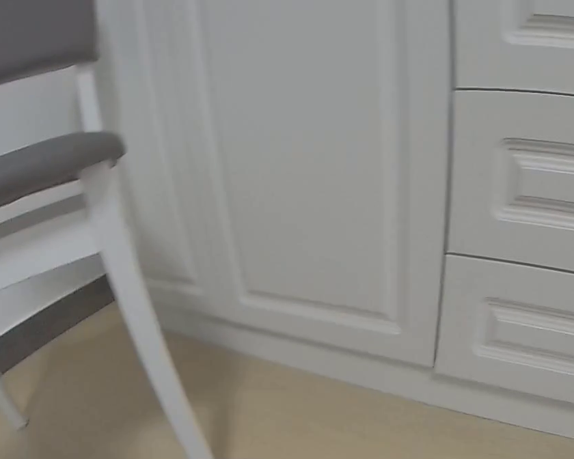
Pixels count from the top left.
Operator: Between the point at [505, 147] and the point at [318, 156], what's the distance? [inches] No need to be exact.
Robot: around 9in
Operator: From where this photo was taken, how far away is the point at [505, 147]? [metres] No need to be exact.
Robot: around 0.33m
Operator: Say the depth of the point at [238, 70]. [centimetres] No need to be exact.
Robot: around 49cm
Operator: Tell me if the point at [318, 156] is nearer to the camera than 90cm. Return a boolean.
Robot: true
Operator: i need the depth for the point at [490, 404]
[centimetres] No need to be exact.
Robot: around 42cm
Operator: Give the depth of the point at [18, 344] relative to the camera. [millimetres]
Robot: around 826mm
